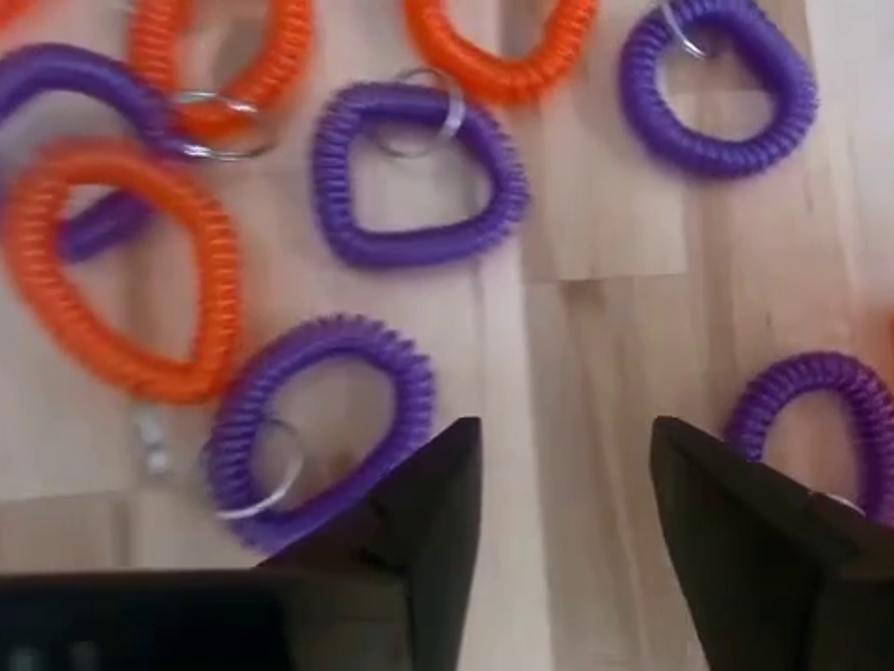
If this photo were flipped top to bottom, would the small purple keychain at (373, 103) appear to the left or right of the purple spring keychain at (714, 157)?
[1] right [2] left
2

Once the picture is given a quarter turn to the right, is the orange keychain at (501, 82) positioned higher or lower than the purple spring keychain at (714, 157)?
[1] higher [2] lower
1

